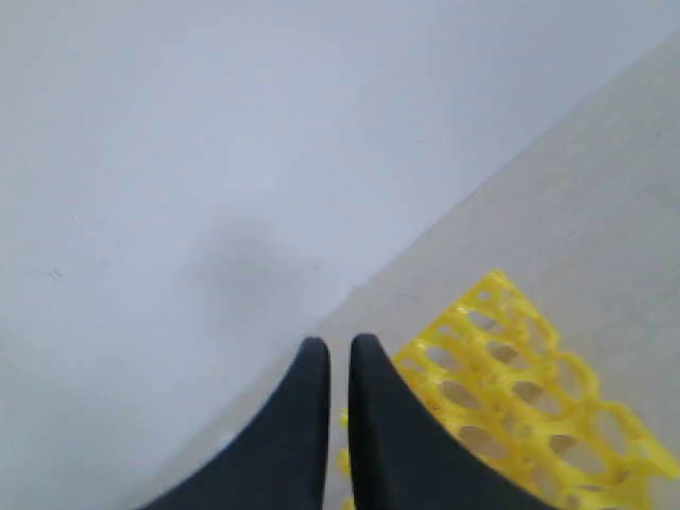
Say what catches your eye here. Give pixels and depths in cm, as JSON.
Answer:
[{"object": "yellow tray", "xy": [510, 394], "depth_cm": 38.5}]

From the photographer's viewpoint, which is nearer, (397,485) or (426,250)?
(397,485)

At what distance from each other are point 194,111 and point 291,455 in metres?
0.616

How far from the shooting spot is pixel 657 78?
55.4 centimetres

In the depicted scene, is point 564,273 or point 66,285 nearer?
point 564,273

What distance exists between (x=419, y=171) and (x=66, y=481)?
81.4 cm

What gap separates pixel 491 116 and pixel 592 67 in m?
0.122

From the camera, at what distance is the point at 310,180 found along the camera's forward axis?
673mm

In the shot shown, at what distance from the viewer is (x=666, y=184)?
16.69 inches

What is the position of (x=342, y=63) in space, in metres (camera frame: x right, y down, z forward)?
(0.005, -0.197, 0.609)

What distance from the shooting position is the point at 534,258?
48.0cm

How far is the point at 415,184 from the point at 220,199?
0.839 ft

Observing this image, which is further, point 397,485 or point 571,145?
point 571,145

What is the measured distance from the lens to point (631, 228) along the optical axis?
0.417 metres

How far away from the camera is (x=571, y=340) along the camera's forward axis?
0.382 meters

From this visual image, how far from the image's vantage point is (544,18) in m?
0.592

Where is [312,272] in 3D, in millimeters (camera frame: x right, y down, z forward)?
(-35, 55, 733)

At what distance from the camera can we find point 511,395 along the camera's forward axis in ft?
1.260
